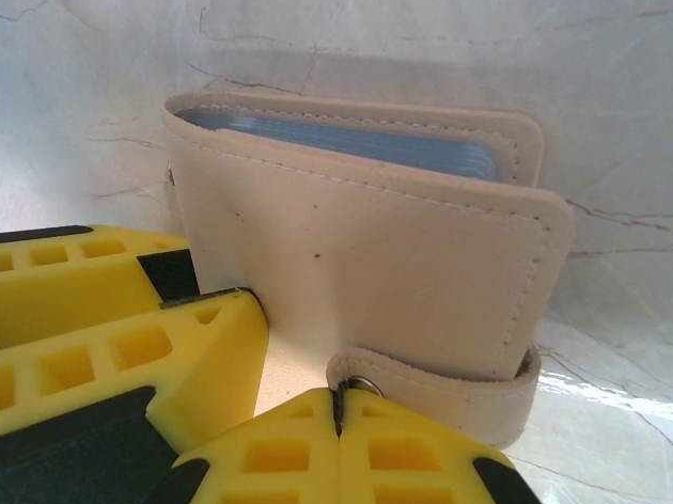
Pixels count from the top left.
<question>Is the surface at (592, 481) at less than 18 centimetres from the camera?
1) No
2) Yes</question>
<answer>2)</answer>
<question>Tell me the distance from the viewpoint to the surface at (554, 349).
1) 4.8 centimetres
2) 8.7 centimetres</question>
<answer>2)</answer>
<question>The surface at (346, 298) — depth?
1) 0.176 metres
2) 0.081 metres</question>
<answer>2)</answer>
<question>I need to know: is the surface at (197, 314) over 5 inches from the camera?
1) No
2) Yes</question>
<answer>1)</answer>
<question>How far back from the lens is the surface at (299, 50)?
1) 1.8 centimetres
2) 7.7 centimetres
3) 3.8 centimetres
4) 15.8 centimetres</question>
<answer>2)</answer>
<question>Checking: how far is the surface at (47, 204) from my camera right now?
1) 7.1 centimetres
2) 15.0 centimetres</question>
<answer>2)</answer>
